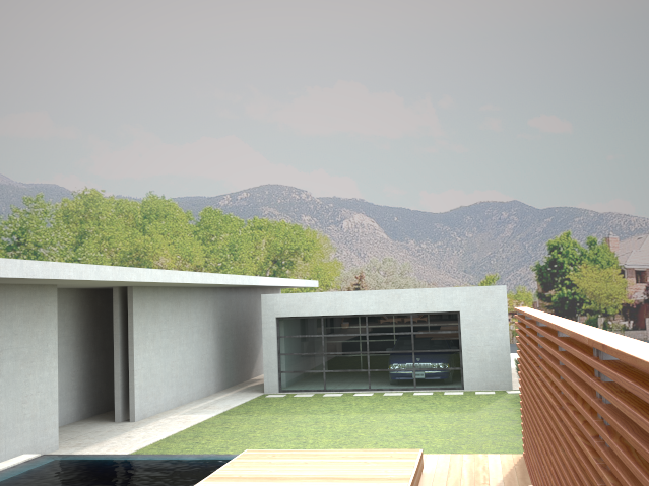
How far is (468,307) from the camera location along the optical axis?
24.6 metres

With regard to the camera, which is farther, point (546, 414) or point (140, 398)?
point (140, 398)

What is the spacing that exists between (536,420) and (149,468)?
490cm

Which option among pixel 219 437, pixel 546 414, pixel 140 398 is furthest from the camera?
pixel 140 398

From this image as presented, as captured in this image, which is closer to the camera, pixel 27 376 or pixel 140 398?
pixel 27 376

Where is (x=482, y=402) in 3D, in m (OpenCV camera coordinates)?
(3.76, 3.79, 21.73)

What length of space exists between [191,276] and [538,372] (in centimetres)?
1306

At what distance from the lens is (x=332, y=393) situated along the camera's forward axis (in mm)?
25063

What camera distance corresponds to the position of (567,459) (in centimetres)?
528

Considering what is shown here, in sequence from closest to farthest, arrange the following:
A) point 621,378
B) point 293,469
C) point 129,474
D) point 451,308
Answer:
1. point 621,378
2. point 293,469
3. point 129,474
4. point 451,308

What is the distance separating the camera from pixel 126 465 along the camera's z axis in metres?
11.0

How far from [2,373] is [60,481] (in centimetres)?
476

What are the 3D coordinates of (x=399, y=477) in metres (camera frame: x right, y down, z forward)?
(0.70, 2.19, 8.54)

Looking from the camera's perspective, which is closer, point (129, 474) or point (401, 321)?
point (129, 474)

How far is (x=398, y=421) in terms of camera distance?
1871 cm

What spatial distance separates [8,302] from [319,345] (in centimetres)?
1210

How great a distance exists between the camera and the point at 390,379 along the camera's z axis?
25012 millimetres

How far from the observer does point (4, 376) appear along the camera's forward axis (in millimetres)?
14336

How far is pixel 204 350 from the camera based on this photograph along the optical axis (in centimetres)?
2507

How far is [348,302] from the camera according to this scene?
25.2 meters

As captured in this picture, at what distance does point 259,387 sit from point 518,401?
861 centimetres

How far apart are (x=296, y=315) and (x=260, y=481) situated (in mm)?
16860

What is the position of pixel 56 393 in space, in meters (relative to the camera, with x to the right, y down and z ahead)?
(-4.83, 2.71, 16.11)
